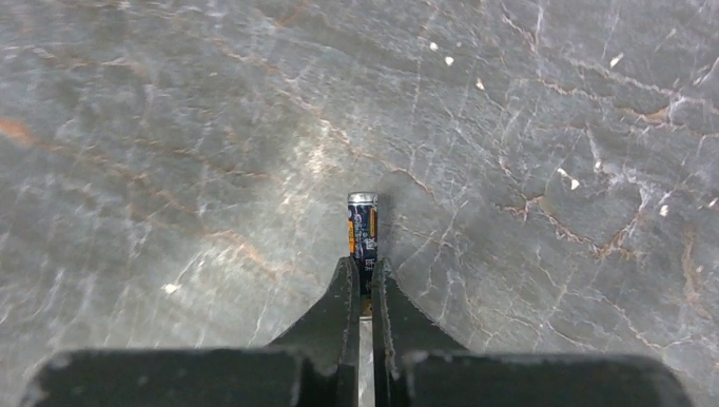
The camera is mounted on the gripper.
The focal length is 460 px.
What's the range from the camera to the point at [405, 22]?
It's 16.0 cm away.
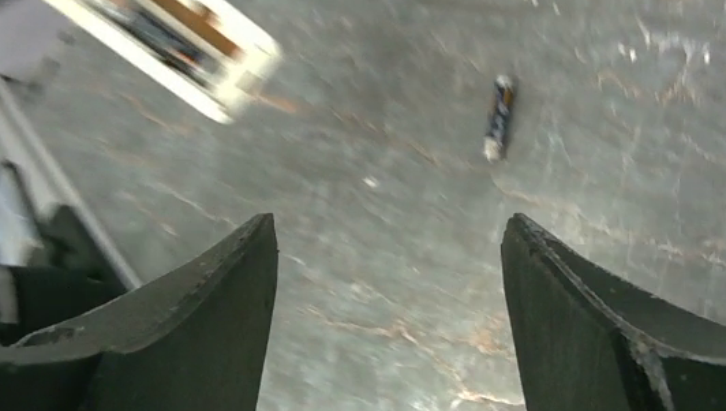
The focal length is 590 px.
What's the range from the camera to the point at [384, 60]?
It's 34.3 cm away.
